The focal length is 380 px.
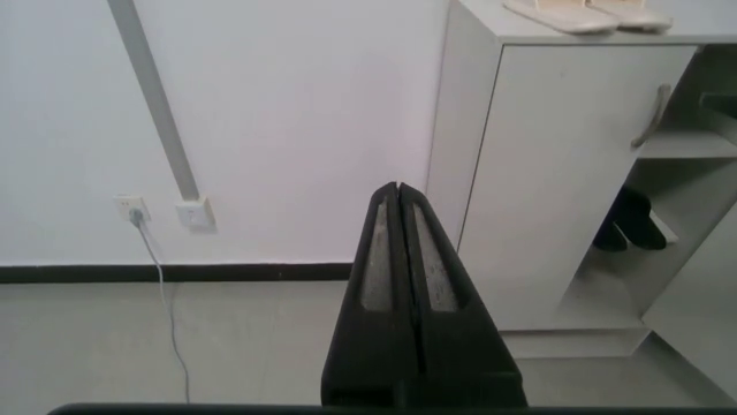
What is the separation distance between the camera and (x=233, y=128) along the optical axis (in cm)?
71.3

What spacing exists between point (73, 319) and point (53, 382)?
0.471 feet

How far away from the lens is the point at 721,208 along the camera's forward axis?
0.61 meters

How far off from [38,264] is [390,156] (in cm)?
89.4

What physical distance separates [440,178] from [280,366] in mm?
532

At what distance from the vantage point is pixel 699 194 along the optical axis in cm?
65.2

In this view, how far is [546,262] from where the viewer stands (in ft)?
2.08

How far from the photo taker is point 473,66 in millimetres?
482

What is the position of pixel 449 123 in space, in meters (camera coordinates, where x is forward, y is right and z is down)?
(0.605, 0.135, -0.143)

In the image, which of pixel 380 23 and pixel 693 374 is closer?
pixel 380 23

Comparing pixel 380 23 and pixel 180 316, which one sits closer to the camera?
pixel 380 23

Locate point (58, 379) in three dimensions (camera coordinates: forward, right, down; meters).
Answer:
(0.786, -0.653, 0.356)

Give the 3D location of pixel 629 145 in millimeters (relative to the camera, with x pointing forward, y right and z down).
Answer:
(490, 349, -88)

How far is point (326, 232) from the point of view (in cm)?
87.9

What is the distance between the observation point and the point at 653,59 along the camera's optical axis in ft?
1.38

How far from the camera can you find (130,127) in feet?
2.30

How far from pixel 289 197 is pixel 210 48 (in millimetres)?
322

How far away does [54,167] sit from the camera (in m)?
0.75

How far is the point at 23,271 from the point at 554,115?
3.918ft

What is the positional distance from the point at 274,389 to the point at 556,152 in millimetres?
699

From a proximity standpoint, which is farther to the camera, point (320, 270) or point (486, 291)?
point (320, 270)
